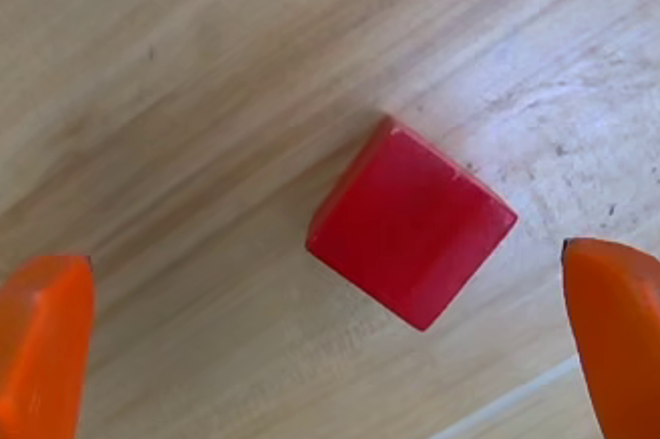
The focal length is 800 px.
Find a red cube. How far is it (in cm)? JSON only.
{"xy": [409, 224], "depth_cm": 20.4}
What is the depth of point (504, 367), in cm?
25.4
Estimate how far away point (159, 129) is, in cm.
24.5
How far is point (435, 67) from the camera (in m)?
0.23
